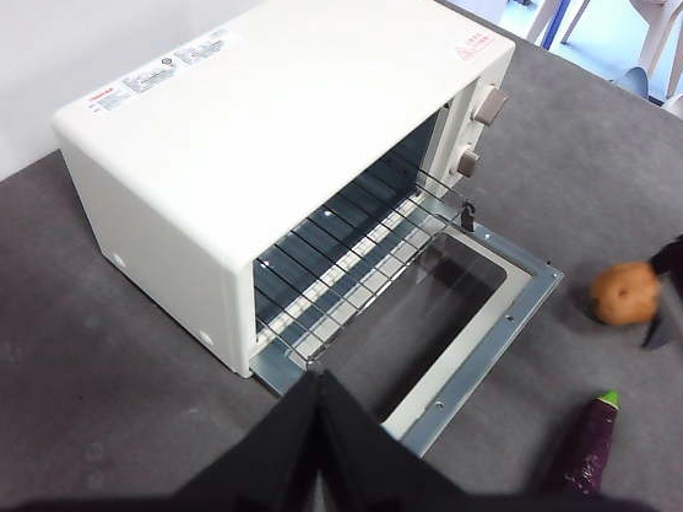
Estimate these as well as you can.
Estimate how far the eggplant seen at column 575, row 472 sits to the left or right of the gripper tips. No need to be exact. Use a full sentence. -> The TCP must translate sideways to align with the eggplant seen at column 575, row 472, by 22 cm right.
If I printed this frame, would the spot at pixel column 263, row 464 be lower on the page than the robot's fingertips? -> Yep.
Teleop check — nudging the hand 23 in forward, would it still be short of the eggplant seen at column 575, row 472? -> nope
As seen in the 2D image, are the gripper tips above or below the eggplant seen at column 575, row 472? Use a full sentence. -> In the 2D image, the gripper tips are above the eggplant seen at column 575, row 472.
